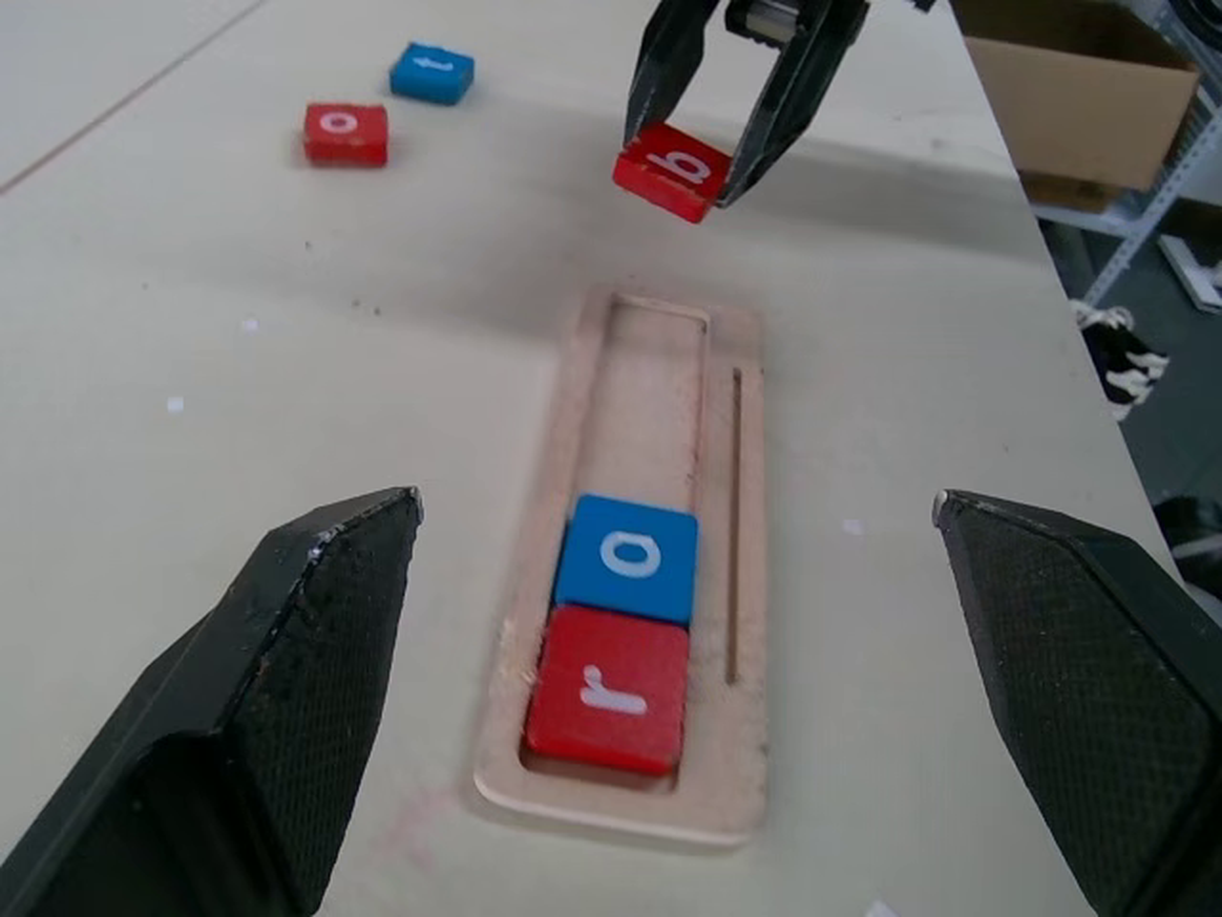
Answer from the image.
Question: Width across the blue block at (631, 553), please.
A: 5.9 cm
B: 3.1 cm
Answer: B

Question: From this photo, how wide is the wooden tray?
A: 11.7 cm
B: 5.9 cm
Answer: B

Question: distance from camera to the wooden tray?
A: 10.3 cm
B: 22.4 cm
C: 4.7 cm
D: 48.6 cm
Answer: B

